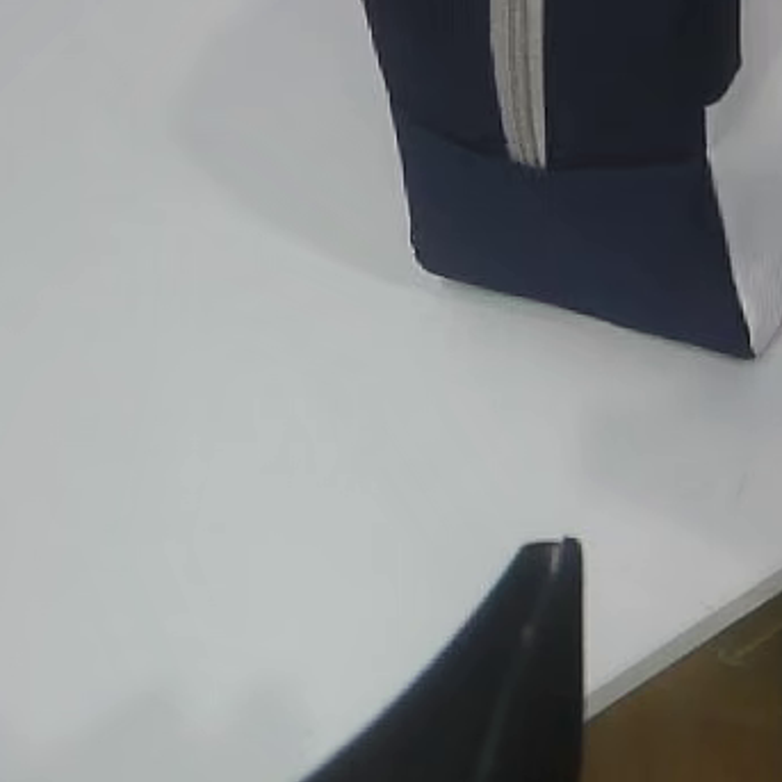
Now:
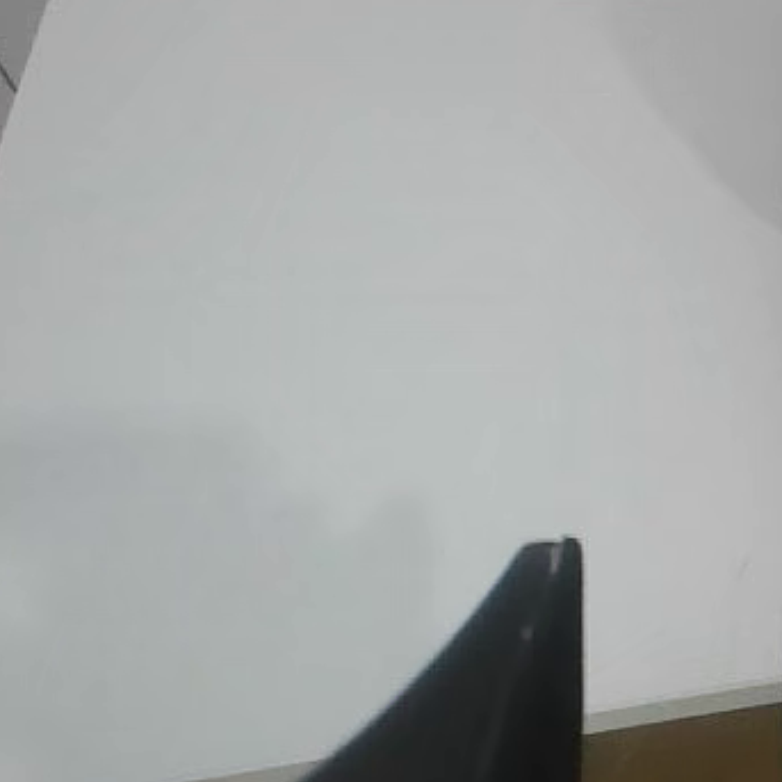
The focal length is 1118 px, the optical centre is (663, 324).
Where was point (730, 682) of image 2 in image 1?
hidden
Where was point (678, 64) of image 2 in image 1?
[260, 160]
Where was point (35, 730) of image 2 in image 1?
out of view
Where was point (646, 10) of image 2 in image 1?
[208, 116]
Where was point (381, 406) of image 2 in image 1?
[48, 623]
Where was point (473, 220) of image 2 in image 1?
[88, 389]
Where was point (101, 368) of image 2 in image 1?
out of view
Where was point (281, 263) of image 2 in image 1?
out of view
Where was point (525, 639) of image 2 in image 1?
on the gripper
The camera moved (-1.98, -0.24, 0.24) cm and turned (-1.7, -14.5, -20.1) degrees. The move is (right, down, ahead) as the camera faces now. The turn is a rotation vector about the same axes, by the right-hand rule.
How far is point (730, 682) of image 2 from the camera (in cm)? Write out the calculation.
In image 1: hidden, so can't triangulate
Depth by eye ≈ 34.6 cm
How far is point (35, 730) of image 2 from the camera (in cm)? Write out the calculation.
In image 1: out of view, so can't triangulate
Depth by eye ≈ 35.0 cm
